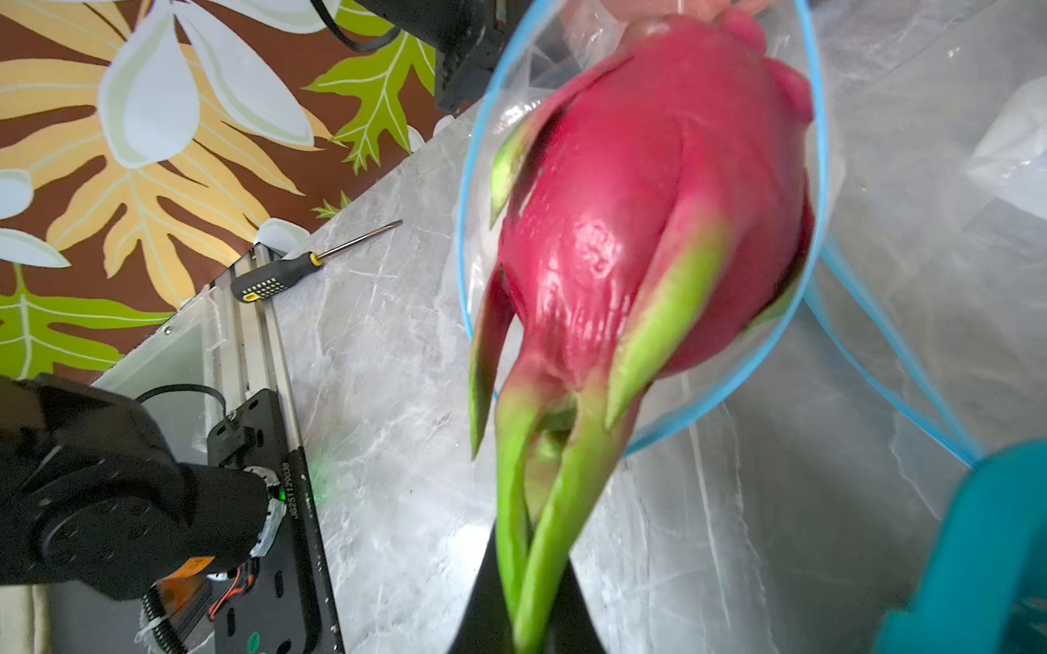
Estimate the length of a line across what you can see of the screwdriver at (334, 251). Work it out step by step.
Actual size ≈ 18.5 cm
Opposite edges: (234, 294), (398, 225)
Size in pixels = √((398 - 234)² + (294 - 225)²) = 178 px
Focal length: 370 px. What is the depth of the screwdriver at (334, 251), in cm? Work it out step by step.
Distance from the camera = focal length · actual size / size in pixels = 370 · 18.5 / 178 = 38.5 cm
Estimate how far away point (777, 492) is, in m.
0.189
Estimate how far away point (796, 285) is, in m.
0.081
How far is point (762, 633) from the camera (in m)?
0.169
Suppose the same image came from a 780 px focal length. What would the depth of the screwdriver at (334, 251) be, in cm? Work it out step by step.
Distance from the camera = focal length · actual size / size in pixels = 780 · 18.5 / 178 = 81.1 cm
